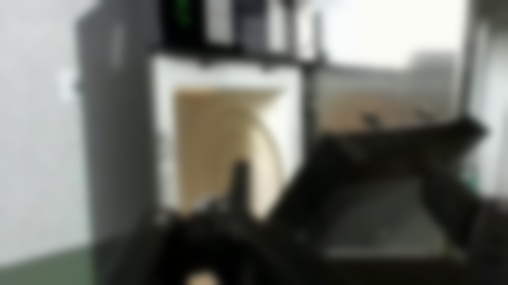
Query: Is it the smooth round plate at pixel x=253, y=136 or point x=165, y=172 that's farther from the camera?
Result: The smooth round plate at pixel x=253, y=136.
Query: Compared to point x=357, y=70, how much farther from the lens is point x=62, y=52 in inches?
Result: 11.2 inches.
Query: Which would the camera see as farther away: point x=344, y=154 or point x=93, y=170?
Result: Point x=93, y=170.
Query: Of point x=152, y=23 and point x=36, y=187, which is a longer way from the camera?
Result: Point x=36, y=187.
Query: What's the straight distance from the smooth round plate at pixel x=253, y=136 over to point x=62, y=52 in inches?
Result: 19.6 inches.
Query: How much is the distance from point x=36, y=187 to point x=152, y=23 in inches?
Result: 23.2 inches.
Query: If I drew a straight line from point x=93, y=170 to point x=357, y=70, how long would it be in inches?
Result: 18.0 inches.
